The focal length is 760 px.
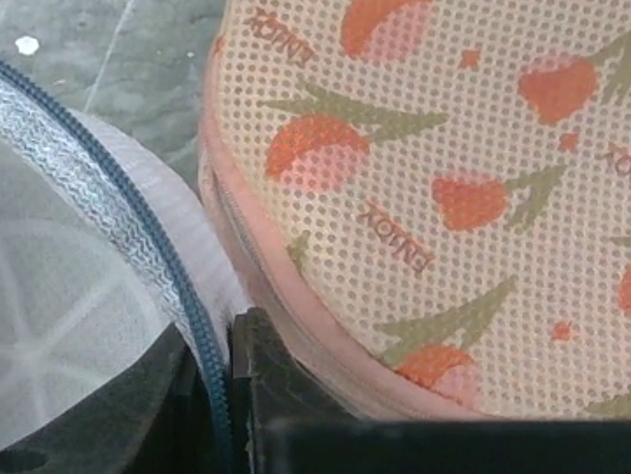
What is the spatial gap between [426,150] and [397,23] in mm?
38

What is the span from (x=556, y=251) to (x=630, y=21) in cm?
7.1

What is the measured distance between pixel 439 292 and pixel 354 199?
3.3 centimetres

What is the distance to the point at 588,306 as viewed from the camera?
20.9cm

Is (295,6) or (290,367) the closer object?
(290,367)

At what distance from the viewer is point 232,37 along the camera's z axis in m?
0.21

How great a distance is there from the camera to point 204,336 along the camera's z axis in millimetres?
121

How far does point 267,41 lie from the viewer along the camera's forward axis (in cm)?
21.2

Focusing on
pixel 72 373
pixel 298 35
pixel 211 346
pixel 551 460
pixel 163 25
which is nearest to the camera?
pixel 551 460

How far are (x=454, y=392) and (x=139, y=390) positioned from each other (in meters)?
0.12

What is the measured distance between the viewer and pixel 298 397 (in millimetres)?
96

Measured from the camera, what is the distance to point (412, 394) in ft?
0.64

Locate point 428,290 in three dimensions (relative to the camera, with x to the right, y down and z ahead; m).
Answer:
(0.029, 0.014, 0.202)

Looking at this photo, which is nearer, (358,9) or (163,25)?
(358,9)

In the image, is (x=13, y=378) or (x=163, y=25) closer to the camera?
(x=13, y=378)

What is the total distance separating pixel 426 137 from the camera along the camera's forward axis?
0.21 metres

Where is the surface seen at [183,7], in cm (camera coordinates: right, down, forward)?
(-4.4, -7.5, 24.6)

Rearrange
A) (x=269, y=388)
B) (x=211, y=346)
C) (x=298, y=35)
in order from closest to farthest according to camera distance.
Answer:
(x=269, y=388) < (x=211, y=346) < (x=298, y=35)

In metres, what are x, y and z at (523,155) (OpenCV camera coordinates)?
(0.058, -0.023, 0.219)

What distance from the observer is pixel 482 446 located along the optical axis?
3.5cm

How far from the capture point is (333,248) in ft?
0.66

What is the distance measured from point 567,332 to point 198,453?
5.13 inches

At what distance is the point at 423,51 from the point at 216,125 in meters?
0.06
